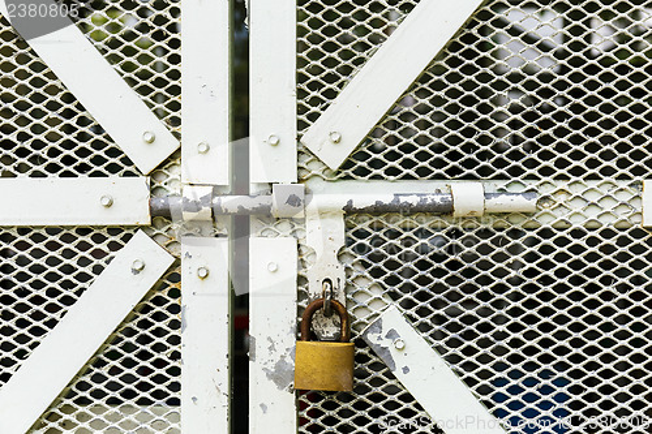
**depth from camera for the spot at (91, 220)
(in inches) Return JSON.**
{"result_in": 25.6}

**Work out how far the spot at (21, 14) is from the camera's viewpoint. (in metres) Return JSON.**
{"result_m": 0.661}

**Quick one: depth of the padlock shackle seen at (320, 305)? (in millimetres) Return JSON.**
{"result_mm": 631}

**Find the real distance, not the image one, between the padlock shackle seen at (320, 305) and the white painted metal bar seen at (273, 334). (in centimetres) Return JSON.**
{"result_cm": 5.0}

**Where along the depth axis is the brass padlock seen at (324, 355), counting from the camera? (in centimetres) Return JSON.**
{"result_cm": 61.5}

